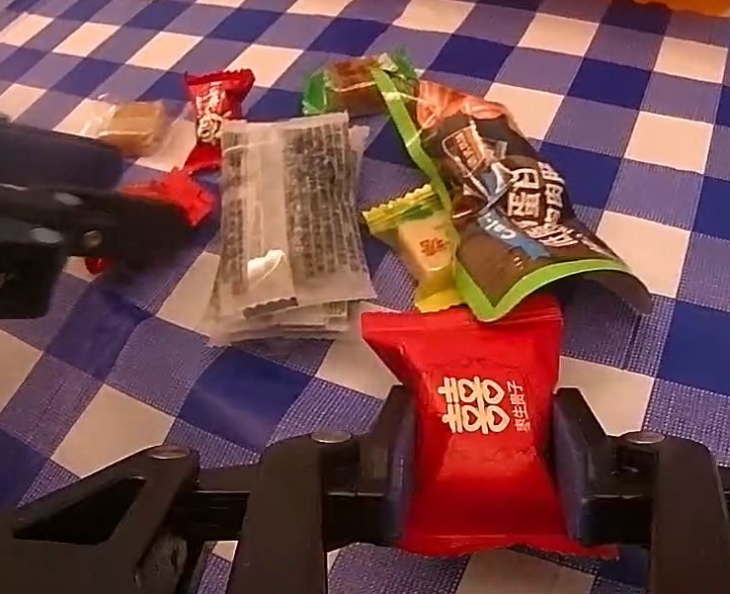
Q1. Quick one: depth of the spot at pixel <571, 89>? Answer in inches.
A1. 10 in

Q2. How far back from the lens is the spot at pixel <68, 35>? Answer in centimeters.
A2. 35 cm

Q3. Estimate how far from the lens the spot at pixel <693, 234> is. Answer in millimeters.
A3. 206 mm

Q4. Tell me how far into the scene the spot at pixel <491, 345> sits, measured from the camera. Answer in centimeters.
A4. 15 cm

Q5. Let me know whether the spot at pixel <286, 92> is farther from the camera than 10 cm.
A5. Yes

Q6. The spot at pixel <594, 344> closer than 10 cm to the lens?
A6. No

